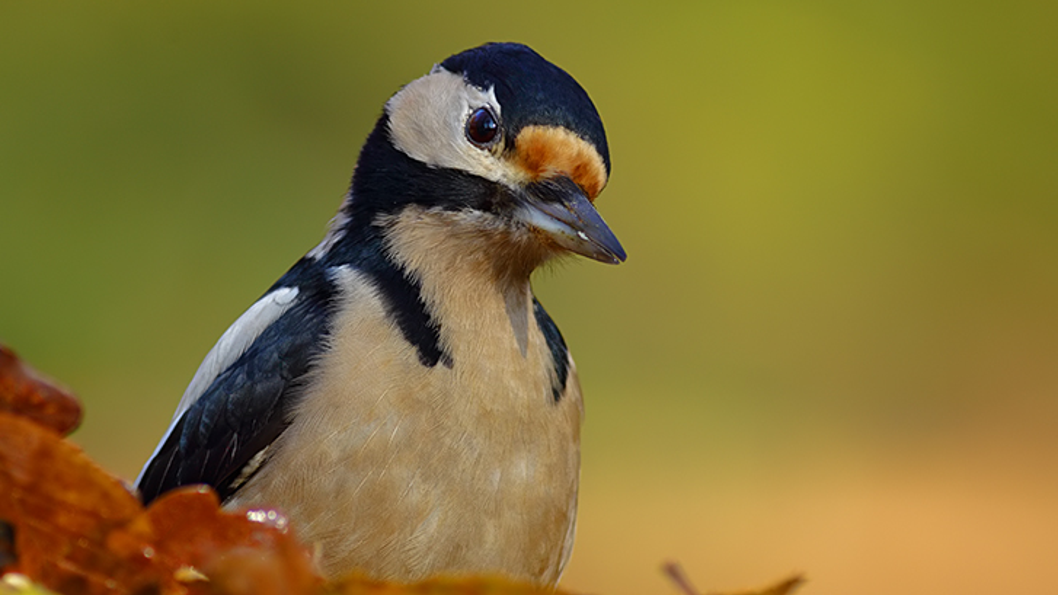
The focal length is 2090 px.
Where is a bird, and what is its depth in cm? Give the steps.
Position in the image: (419, 344)
Edges: (319, 566), (546, 60)
Apparent size = sqrt((546 - 319)^2 + (566 - 60)^2) = 555 px
Actual size ≈ 10.2 cm
Distance = focal length * actual size / apparent size = 2090 * 10.2 / 555 = 38.4 cm
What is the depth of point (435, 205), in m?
0.397
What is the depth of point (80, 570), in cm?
23.0
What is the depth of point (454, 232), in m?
0.393
